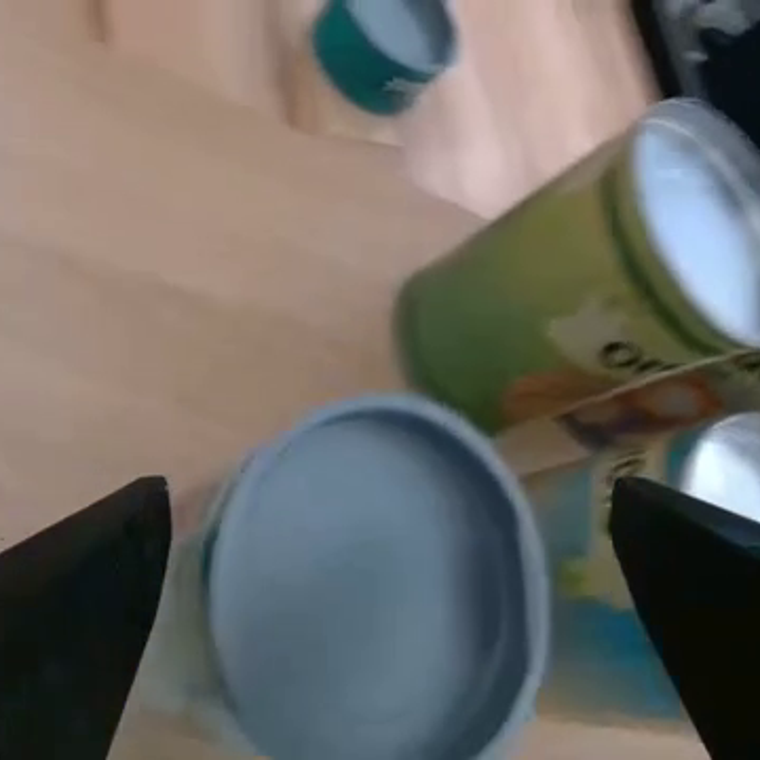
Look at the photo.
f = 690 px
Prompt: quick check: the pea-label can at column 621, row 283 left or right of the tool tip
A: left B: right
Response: B: right

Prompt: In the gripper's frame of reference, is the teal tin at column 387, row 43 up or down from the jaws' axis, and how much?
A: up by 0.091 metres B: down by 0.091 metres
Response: A: up by 0.091 metres

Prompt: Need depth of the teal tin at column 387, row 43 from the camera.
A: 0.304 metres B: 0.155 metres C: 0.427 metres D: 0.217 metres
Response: A: 0.304 metres

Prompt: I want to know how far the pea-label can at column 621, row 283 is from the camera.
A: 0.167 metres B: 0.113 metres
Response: A: 0.167 metres

